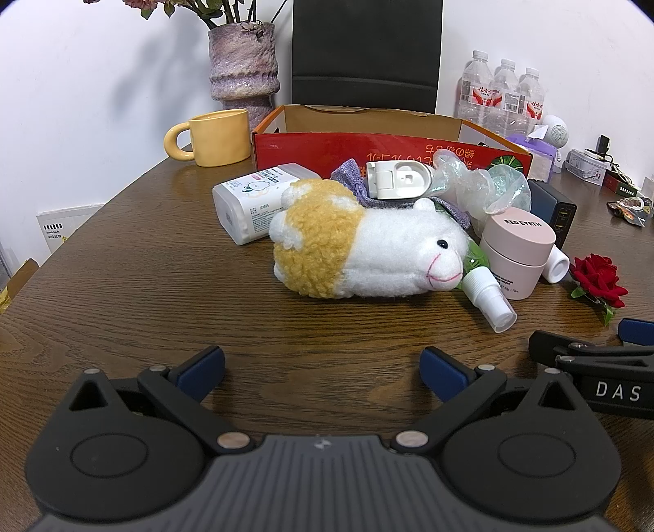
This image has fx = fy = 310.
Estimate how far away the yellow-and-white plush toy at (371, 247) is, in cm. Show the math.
Actual span ≈ 10.8 cm
Edges: (269, 228), (462, 265)
Span in pixels = √((462 − 269)² + (265 − 228)²) = 197 px
Distance from the camera = focal length × actual span ÷ span in pixels = 310 × 10.8 ÷ 197 = 17.0 cm
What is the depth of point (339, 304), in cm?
19.0
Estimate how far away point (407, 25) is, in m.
0.361
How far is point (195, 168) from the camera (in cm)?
41.6
